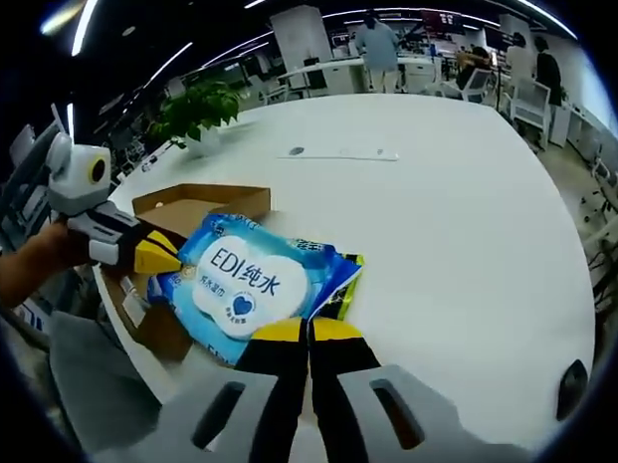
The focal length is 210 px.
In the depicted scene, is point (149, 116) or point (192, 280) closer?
point (192, 280)

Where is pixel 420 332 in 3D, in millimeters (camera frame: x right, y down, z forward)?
(120, 109, 185)

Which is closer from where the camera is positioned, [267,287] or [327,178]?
[267,287]

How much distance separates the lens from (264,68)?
14.645 feet

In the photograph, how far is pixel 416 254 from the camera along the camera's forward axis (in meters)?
0.25

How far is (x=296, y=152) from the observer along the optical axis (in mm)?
507

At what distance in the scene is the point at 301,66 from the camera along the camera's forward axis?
4.07 meters

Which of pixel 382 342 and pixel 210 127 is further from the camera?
pixel 210 127

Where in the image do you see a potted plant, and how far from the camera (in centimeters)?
(196, 110), 55.6 centimeters

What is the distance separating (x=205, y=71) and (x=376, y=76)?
520.6cm

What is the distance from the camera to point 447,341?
167mm

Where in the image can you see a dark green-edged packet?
(338, 302)

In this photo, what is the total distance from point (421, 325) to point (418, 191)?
222mm

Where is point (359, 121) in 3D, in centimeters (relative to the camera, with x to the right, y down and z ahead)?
(15.4, -32.9, 55.8)

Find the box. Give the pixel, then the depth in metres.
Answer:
(186, 204), 0.417 metres

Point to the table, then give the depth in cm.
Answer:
(455, 219), 26.2 cm

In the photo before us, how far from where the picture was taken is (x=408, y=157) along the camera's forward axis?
385 mm

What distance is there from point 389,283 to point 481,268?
0.433 feet

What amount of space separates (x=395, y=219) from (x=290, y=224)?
16.6 centimetres

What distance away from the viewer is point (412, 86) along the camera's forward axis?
78.62 inches

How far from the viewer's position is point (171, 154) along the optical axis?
97.3cm

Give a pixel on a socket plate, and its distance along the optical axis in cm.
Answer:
(340, 151), 45.7 cm
